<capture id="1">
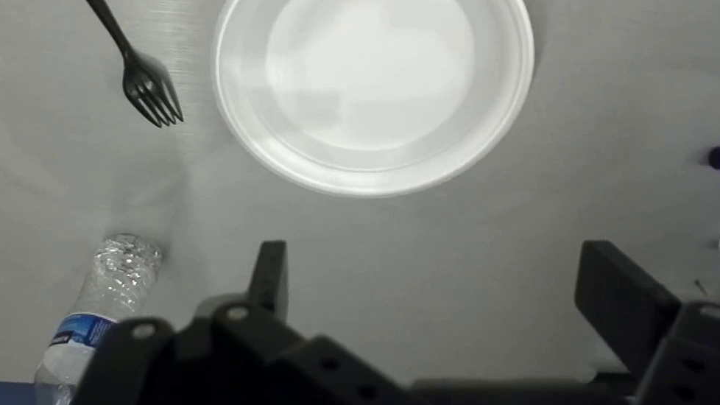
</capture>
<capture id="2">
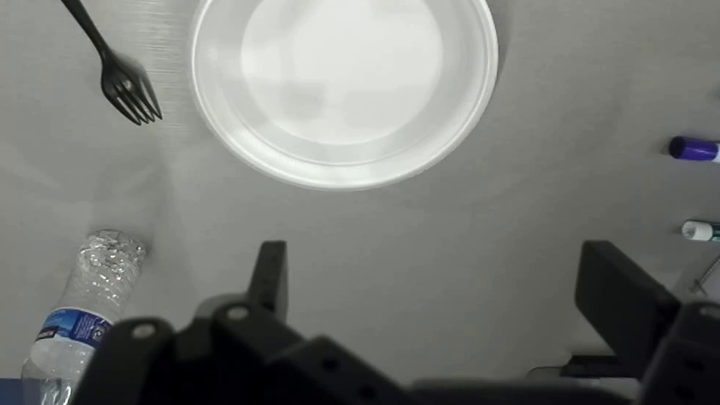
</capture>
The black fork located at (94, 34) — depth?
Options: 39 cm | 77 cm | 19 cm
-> 39 cm
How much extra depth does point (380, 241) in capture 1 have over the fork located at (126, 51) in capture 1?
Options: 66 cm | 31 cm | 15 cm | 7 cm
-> 15 cm
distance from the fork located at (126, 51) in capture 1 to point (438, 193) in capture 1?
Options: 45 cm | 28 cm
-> 28 cm
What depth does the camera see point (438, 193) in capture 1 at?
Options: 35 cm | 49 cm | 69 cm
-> 49 cm
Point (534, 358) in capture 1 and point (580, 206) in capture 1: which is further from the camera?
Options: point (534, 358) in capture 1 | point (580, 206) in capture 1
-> point (534, 358) in capture 1
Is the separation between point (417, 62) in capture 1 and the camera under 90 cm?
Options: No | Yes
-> Yes
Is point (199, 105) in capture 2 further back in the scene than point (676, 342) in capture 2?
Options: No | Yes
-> Yes
